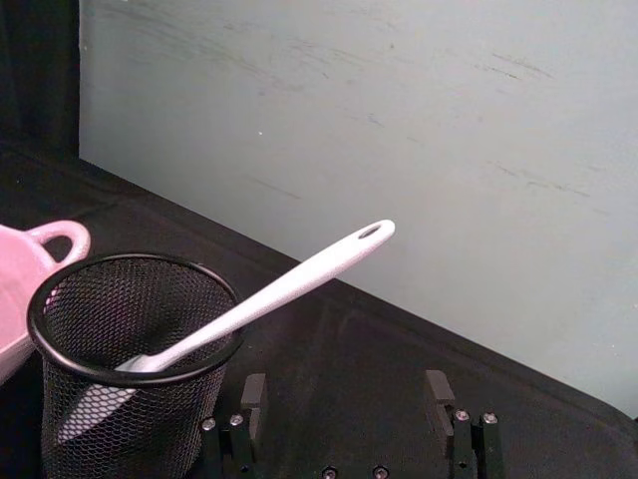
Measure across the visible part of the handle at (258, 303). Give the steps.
True size ≈ 13.0 cm
Endpoints: (154, 364), (394, 225)
Size in pixels = √((394 - 154)² + (364 - 225)²) = 277 px
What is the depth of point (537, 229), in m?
0.651
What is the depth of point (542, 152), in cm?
60.7
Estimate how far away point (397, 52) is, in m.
0.620
